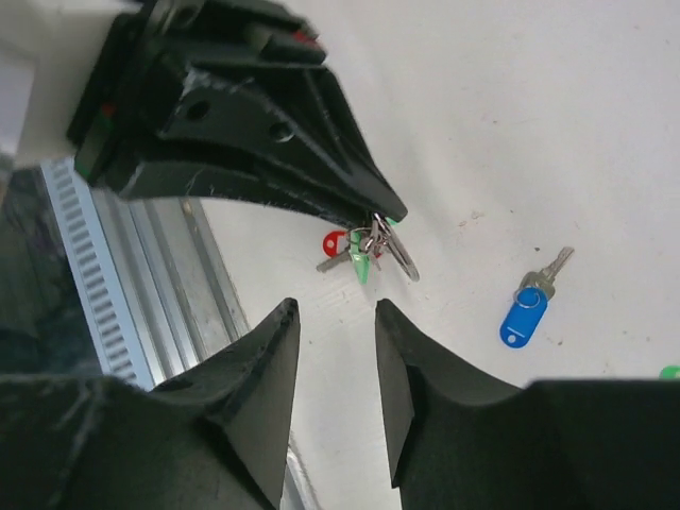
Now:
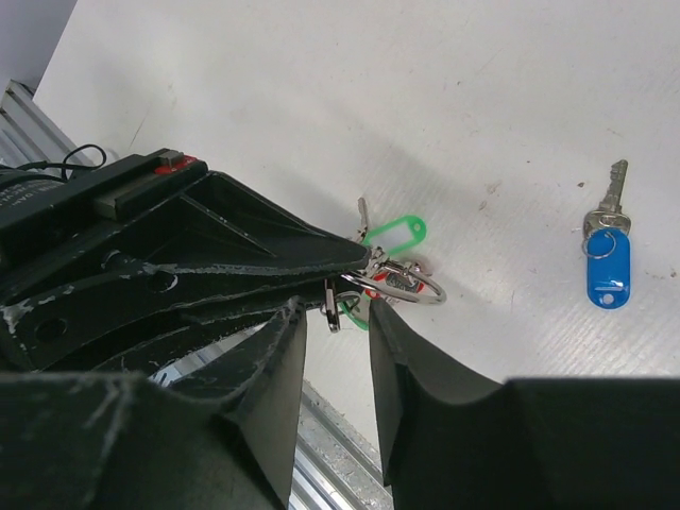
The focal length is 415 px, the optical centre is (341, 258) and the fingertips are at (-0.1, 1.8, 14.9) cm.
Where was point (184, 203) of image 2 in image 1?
[303, 77]
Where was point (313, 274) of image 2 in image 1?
[369, 202]
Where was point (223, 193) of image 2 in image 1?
[322, 91]
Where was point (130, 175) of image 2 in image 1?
[279, 23]
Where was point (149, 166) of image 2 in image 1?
[292, 26]
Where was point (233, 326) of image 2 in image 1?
[284, 201]
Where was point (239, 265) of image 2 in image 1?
[331, 159]
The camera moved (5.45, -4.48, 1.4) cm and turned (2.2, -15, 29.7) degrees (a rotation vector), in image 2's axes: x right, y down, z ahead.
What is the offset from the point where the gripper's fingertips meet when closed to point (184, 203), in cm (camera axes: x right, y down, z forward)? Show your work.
Same point in image 1: (303, 77)
Lens distortion: small
Corrected for the turn = (303, 77) rotated by (-2.2, 15, -29.7) degrees = (329, 112)
Disparity in x = 329 − 184 = 145 px
Pixels from centre = 329 − 341 = -12 px
Depth = (focal length × move right − pixels from centre × move ahead) / disparity = (415 × 5.45 − (-12) × 1.4) / 145 = (2261.75 − (-16.8)) / 145 = 2278.55 / 145 = 15.7 cm
Right of the camera = (x − centre x) × depth / focal length = (184 − 341) × 15.7 / 415 = -5.9 cm
Down from the camera = (y − centre y) × depth / focal length = (203 − 258) × 15.7 / 415 = -2.1 cm
From the fingertips = (right, down, depth) − fingertips = (-5.9, -2.1, 15.7) − (-0.1, 1.8, 14.9) = (-5.8, -3.9, 0.8) cm
Between the fingers? no
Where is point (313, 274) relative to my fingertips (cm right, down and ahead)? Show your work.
Same point in image 1: (369, 202)
Lens distortion: small
Corrected for the turn = (369, 202) rotated by (-2.2, 15, -29.7) degrees = (448, 180)
Disparity in x = 448 − 313 = 135 px
Pixels from centre = 448 − 341 = 107 px
Depth = (focal length × move right − pixels from centre × move ahead) / disparity = (415 × 5.45 − 107 × 1.4) / 135 = (2261.75 − 149.8) / 135 = 2111.95 / 135 = 15.6 cm
Right of the camera = (x − centre x) × depth / focal length = (313 − 341) × 15.6 / 415 = -1.1 cm
Down from the camera = (y − centre y) × depth / focal length = (274 − 258) × 15.6 / 415 = 0.6 cm
From the fingertips = (right, down, depth) − fingertips = (-1.1, 0.6, 15.6) − (-0.1, 1.8, 14.9) = (-1.0, -1.2, 0.7) cm
Between the fingers? maybe
